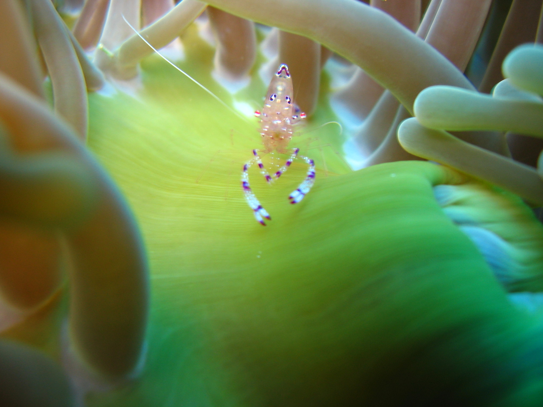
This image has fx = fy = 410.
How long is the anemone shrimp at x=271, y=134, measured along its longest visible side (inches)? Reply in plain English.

Roughly 1.4 inches.

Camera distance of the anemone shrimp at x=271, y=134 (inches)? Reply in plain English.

About 2.2 inches.

